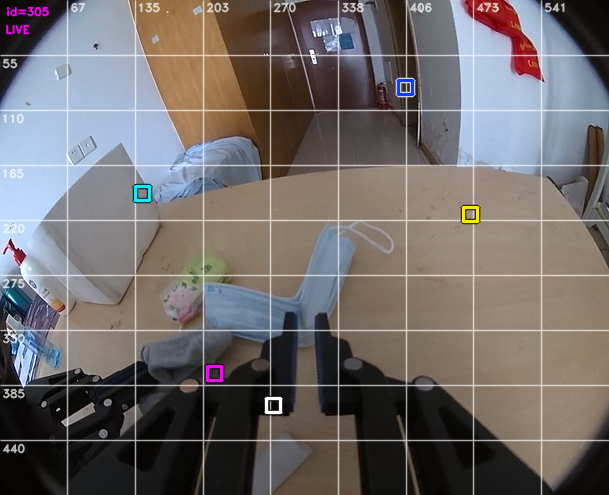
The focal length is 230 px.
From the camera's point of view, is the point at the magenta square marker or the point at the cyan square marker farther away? The point at the cyan square marker
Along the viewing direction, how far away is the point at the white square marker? 64 mm
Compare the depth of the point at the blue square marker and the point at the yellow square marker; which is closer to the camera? The point at the yellow square marker
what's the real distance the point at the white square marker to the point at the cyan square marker 363 mm
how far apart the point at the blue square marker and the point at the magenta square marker 2889 mm
